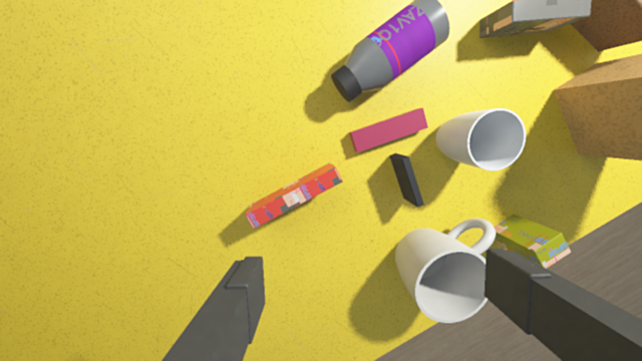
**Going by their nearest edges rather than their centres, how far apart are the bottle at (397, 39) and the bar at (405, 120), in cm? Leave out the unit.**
2.9

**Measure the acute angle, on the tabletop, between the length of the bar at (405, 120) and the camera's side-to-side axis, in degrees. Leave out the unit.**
19

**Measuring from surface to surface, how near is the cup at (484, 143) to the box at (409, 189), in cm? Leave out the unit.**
4.0

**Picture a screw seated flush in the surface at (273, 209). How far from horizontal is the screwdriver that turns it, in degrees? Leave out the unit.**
90

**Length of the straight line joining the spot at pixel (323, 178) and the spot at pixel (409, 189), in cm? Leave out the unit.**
8.6

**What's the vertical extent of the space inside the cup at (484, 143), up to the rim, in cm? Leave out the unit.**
6.1

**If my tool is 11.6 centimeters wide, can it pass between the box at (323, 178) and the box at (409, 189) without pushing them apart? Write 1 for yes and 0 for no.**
0

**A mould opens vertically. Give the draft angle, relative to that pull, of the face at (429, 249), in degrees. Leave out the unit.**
1

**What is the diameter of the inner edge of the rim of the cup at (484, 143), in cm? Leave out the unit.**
4.9

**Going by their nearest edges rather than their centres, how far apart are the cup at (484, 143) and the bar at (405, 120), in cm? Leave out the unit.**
1.4

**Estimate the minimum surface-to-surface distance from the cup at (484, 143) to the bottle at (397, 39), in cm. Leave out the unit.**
6.4

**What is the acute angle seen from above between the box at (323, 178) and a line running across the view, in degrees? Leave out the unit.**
27

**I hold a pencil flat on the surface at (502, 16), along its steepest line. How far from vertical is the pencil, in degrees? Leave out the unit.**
0

